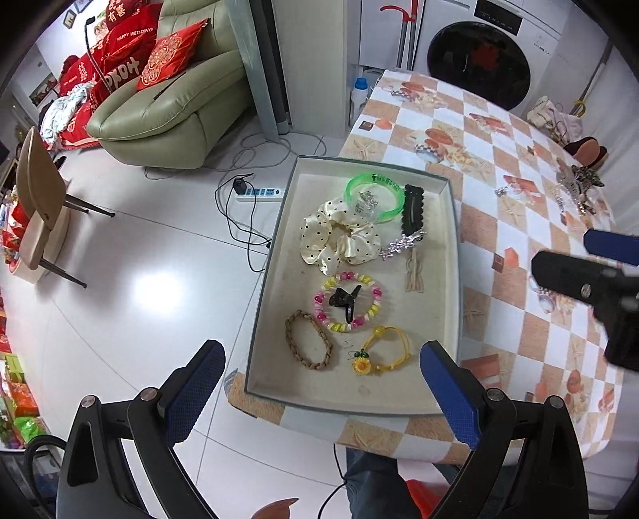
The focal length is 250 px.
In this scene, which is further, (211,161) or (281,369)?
(211,161)

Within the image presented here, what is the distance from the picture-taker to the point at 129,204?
1042 mm

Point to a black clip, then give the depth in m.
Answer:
(413, 205), 0.300 m

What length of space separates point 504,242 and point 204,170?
1.249 metres

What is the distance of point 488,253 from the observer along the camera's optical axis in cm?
28.7

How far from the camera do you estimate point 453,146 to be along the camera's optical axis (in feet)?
1.147

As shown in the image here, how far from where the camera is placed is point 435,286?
0.892 feet

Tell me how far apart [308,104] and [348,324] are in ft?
3.474

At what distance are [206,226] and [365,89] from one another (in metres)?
0.945

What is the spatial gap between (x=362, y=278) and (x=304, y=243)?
7.5 centimetres

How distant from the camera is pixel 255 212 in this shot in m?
0.966

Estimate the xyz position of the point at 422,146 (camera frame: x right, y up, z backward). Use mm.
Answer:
(167, 211, -348)

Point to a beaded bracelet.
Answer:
(377, 293)

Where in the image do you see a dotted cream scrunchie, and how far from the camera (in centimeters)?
(340, 236), 27.0 centimeters

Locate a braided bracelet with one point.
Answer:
[306,339]

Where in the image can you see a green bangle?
[376,196]

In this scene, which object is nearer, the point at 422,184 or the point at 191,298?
the point at 422,184

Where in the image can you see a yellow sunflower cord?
[382,351]

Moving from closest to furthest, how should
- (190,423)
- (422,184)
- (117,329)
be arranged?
(190,423) → (422,184) → (117,329)

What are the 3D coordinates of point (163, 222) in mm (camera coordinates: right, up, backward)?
(-756, 240, -982)

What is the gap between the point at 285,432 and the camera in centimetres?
70.5

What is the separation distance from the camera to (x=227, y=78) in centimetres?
64.7

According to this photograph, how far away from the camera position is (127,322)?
2.758 ft
